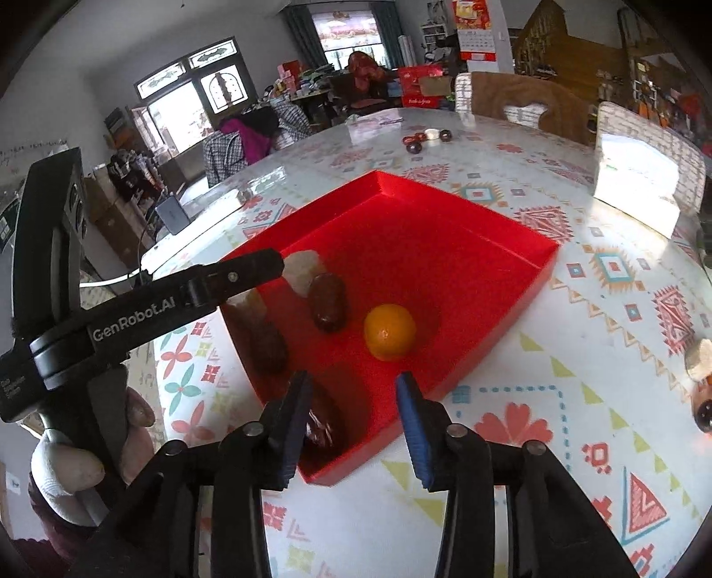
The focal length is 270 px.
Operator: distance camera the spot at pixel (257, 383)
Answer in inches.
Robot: approximately 6.5 in
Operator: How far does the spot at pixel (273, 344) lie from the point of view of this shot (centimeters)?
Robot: approximately 18.7 cm
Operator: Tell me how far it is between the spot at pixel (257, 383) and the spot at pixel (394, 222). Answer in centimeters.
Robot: approximately 20.7 cm
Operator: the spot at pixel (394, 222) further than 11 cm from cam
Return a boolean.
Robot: true
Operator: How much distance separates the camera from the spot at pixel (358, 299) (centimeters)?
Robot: approximately 22.0 cm
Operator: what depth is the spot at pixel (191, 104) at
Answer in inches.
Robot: approximately 124.5 in
